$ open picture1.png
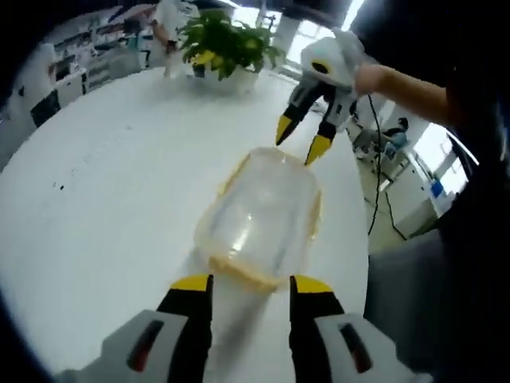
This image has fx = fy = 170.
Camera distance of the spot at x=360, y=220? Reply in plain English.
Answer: The range from the camera to the spot at x=360, y=220 is 33 cm.
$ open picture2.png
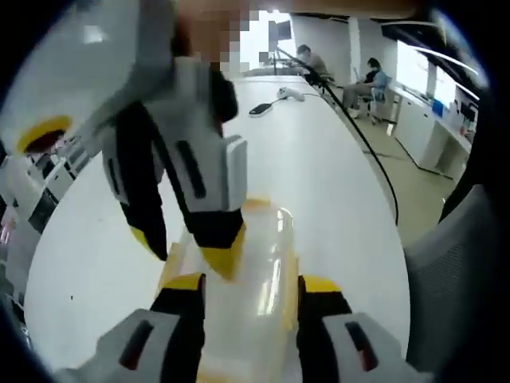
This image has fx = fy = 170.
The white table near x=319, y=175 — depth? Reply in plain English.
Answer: The estimated depth of the white table near x=319, y=175 from the camera is 30 cm.
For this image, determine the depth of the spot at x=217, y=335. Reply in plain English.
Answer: Looking through the camera, the spot at x=217, y=335 is about 14 cm away.
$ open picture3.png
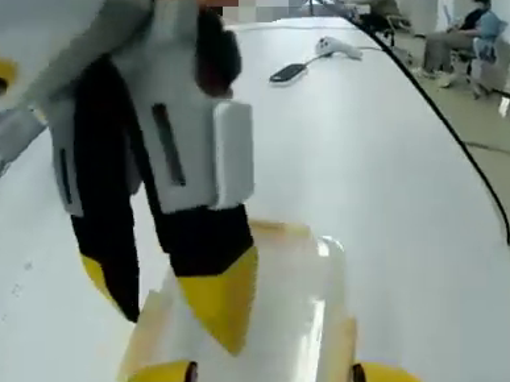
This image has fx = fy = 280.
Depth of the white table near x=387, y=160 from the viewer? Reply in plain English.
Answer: The white table near x=387, y=160 is at a depth of 32 cm.
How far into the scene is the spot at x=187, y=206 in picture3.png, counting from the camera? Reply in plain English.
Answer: The depth of the spot at x=187, y=206 in picture3.png is 9 cm.
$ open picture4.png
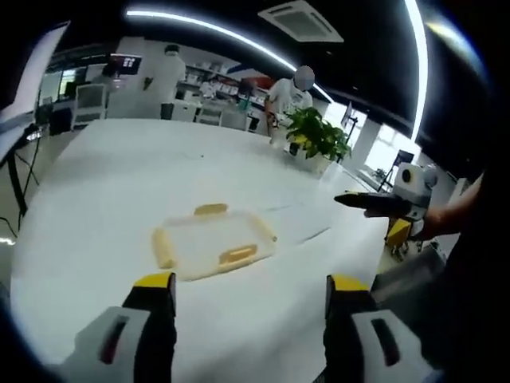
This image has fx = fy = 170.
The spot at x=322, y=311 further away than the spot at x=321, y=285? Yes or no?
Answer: no
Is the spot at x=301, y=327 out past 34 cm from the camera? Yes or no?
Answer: no
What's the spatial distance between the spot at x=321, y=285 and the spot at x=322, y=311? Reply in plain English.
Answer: The direct distance between the spot at x=321, y=285 and the spot at x=322, y=311 works out to 5 cm.
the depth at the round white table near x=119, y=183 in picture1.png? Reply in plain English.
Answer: The distance from the camera to the round white table near x=119, y=183 in picture1.png comes out to 21 cm.
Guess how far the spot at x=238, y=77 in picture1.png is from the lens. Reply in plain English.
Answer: The range from the camera to the spot at x=238, y=77 in picture1.png is 45 cm.
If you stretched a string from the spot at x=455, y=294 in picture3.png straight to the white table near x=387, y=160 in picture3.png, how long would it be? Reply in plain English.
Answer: distance from the spot at x=455, y=294 in picture3.png to the white table near x=387, y=160 in picture3.png is roughly 19 cm
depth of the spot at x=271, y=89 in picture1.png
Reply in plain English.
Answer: The z-distance from the camera to the spot at x=271, y=89 in picture1.png is 75 cm.
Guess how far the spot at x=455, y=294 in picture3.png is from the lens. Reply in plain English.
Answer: Along the camera's viewing axis, the spot at x=455, y=294 in picture3.png is 18 cm out.
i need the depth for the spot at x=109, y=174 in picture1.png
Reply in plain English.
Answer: The spot at x=109, y=174 in picture1.png appears at a camera distance of 21 cm.
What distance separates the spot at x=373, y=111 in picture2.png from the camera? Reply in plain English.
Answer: The distance from the camera to the spot at x=373, y=111 in picture2.png is 249 cm.
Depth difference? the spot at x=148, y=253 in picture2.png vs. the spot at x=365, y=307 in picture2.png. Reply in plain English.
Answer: The additional distance from the camera to the spot at x=148, y=253 in picture2.png, beyond the spot at x=365, y=307 in picture2.png, is 8 cm.
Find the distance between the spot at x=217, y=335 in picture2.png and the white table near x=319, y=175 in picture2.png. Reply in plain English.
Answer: The real-world distance between the spot at x=217, y=335 in picture2.png and the white table near x=319, y=175 in picture2.png is approximately 30 cm.
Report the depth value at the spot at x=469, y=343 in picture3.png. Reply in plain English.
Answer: The camera sees the spot at x=469, y=343 in picture3.png at a depth of 15 cm.
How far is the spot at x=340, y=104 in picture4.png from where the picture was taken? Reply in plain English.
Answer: The spot at x=340, y=104 in picture4.png lies at roughly 487 cm from the camera.
